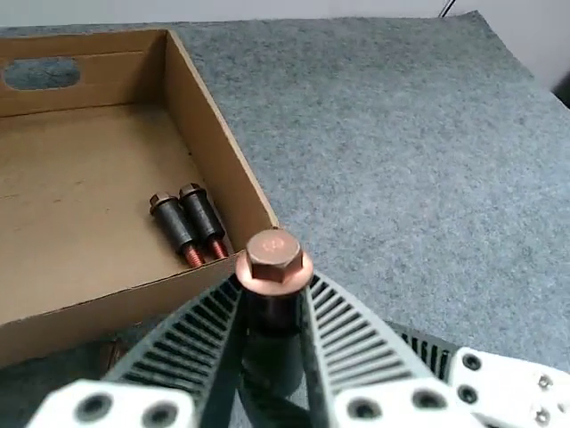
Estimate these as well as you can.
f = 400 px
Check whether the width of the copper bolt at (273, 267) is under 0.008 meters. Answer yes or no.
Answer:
no
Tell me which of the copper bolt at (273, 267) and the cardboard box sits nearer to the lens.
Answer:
the copper bolt
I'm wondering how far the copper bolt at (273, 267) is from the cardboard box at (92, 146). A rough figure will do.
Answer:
0.26 meters
